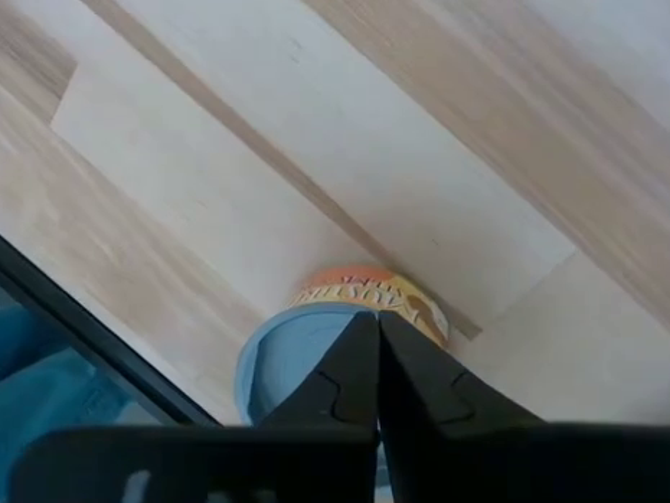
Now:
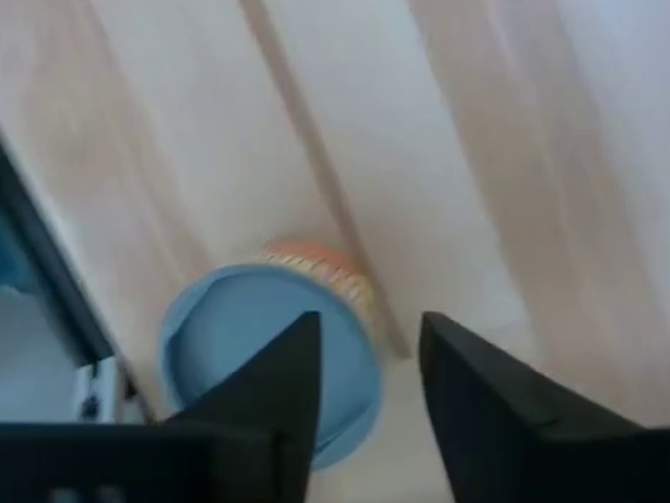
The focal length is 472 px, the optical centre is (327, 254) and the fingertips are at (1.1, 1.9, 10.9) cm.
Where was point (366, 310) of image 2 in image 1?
[409, 305]
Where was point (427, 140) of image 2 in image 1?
[398, 128]
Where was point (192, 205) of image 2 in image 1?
[226, 277]
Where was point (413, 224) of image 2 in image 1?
[421, 209]
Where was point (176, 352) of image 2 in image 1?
[256, 399]
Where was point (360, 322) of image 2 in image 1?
[405, 318]
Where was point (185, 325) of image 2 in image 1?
[256, 376]
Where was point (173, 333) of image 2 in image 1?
[251, 386]
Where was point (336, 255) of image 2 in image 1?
[366, 269]
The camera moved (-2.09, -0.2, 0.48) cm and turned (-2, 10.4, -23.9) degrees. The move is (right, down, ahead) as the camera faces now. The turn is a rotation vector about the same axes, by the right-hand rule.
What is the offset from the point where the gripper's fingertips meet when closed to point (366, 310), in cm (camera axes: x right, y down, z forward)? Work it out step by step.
Same point in image 1: (409, 305)
Lens distortion: small
Without the rotation = (409, 305) rotated by (2, -10.4, 23.9) degrees = (301, 299)
Parallax in x = 301 - 366 = -65 px
Pixels from centre = 301 - 327 = -26 px
Depth = (focal length · move right - pixels from centre · move ahead) / parallax = (472 · (-2.09) - (-26) · 0.48) / (-65) = (-986.48 - (-12.48)) / (-65) = -974 / (-65) = 15.0 cm
Right of the camera = (x - centre x) · depth / focal length = (366 - 327) · 15.0 / 472 = 1.2 cm
Down from the camera = (y - centre y) · depth / focal length = (310 - 254) · 15.0 / 472 = 1.8 cm
Offset = (right, down, depth) - fingertips = (1.2, 1.8, 15.0) - (1.1, 1.9, 10.9) = (0.1, -0.1, 4.1) cm
Between the fingers? no
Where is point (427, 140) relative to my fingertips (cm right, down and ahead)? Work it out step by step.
Same point in image 1: (398, 128)
Lens distortion: small
Without the rotation = (398, 128) rotated by (2, -10.4, 23.9) degrees = (362, 135)
Parallax in x = 362 - 427 = -65 px
Pixels from centre = 362 - 327 = 35 px
Depth = (focal length · move right - pixels from centre · move ahead) / parallax = (472 · (-2.09) - 35 · 0.48) / (-65) = (-986.48 - 16.8) / (-65) = -1003.28 / (-65) = 15.4 cm
Right of the camera = (x - centre x) · depth / focal length = (427 - 327) · 15.4 / 472 = 3.3 cm
Down from the camera = (y - centre y) · depth / focal length = (140 - 254) · 15.4 / 472 = -3.7 cm
Offset = (right, down, depth) - fingertips = (3.3, -3.7, 15.4) - (1.1, 1.9, 10.9) = (2.2, -5.6, 4.5) cm
Between the fingers? no
